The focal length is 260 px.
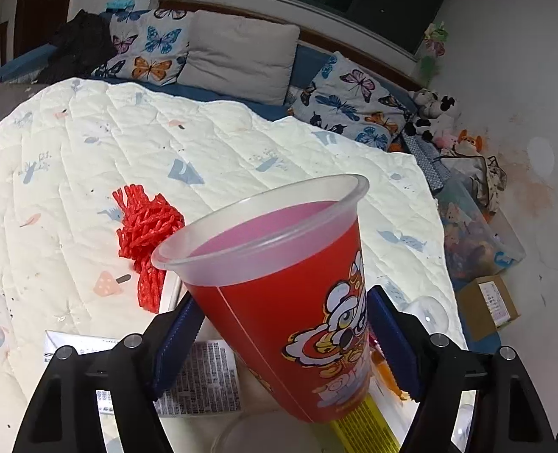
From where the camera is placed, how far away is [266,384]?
0.338 feet

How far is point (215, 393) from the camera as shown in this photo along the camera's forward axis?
0.345 feet

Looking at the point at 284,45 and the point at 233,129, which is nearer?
the point at 233,129

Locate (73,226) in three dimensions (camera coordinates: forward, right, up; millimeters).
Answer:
(194, -198, -1)

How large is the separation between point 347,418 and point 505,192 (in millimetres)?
1263

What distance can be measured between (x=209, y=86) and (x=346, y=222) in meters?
1.39

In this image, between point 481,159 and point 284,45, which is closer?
point 481,159

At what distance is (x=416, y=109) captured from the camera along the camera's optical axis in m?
1.36

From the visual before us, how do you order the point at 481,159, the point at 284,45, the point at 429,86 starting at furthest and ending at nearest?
1. the point at 429,86
2. the point at 284,45
3. the point at 481,159

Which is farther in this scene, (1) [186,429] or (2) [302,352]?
(1) [186,429]

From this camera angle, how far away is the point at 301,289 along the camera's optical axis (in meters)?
0.08

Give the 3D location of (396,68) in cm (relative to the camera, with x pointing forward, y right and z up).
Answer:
(175.0, 98.7, 133.9)

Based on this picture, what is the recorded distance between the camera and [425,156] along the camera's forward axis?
1208 millimetres

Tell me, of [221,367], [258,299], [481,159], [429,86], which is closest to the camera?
[258,299]

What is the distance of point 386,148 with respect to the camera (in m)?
1.30

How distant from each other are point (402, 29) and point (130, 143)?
2.41 metres

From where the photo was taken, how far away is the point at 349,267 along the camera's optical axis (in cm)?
8.6

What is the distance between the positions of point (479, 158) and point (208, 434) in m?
1.37

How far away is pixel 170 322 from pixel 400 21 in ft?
8.38

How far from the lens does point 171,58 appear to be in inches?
44.02

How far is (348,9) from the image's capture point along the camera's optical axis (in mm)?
1547

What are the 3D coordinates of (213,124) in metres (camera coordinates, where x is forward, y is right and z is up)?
(0.378, -0.103, 0.159)

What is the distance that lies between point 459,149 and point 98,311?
1.48 metres
